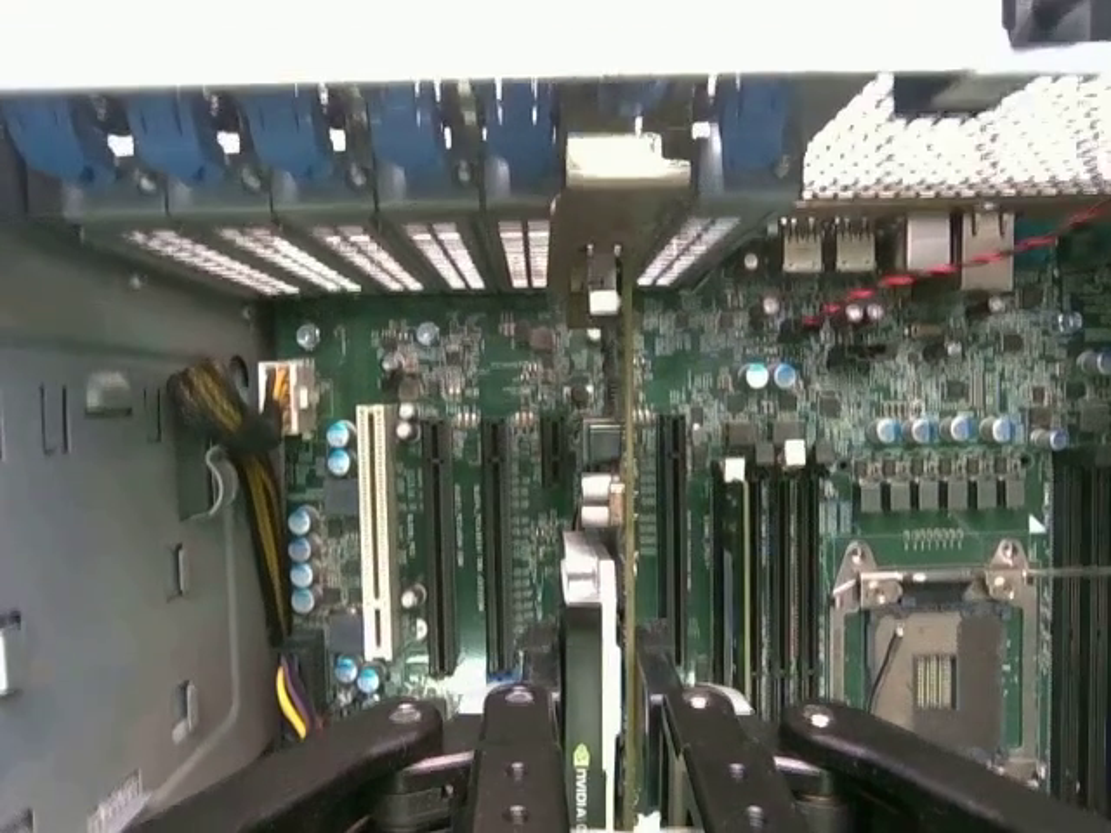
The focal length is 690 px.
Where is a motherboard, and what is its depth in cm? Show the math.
Pixel: (870, 485)
Endpoints: (288, 500), (1093, 511)
Apparent size = √((1093 - 288)² + (511 - 500)²) = 805 px
Actual size ≈ 28.5 cm
Depth = focal length × actual size / apparent size = 690 × 28.5 / 805 = 24.4 cm
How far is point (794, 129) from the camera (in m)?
0.128
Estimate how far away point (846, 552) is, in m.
0.243
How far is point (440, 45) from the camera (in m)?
0.089
